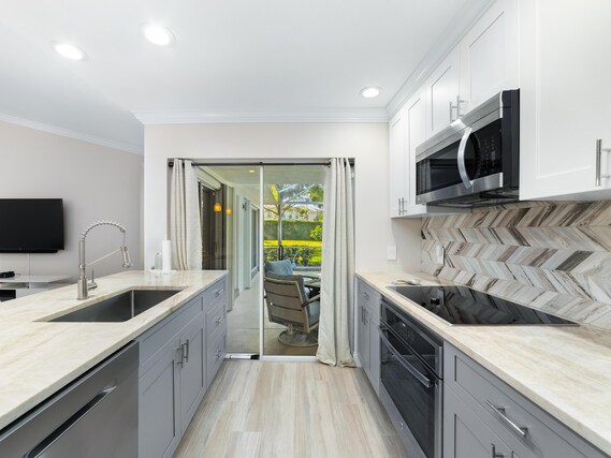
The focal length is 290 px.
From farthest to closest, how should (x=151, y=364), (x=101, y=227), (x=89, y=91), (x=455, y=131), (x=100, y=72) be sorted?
(x=101, y=227), (x=89, y=91), (x=100, y=72), (x=455, y=131), (x=151, y=364)

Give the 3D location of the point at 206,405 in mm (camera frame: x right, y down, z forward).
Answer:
(-757, 1349, 2168)

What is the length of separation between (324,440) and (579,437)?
1538 millimetres

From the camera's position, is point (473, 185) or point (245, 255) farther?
point (245, 255)

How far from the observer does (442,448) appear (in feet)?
4.10

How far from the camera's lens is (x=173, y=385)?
1.55m

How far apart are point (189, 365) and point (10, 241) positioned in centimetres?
374

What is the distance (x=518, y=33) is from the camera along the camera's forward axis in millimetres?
1250

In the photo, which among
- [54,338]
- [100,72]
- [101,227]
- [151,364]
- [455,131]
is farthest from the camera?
[101,227]

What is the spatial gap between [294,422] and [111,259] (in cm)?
338

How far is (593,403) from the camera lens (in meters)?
0.72

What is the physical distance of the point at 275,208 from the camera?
3.08 meters

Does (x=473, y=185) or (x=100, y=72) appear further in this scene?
(x=100, y=72)

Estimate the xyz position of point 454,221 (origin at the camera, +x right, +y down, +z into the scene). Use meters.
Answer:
(1.17, -0.06, 2.35)

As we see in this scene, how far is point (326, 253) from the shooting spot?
2924 millimetres

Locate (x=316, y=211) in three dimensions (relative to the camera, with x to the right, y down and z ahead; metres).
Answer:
(0.11, -0.18, 3.10)

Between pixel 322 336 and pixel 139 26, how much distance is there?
2800mm

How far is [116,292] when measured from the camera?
5.99ft

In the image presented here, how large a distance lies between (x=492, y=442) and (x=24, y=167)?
538 cm

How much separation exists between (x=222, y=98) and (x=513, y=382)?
2.70m

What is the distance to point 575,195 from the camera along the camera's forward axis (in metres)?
1.10

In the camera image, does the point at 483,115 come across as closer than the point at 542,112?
No

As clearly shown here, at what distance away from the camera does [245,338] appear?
3.17 metres
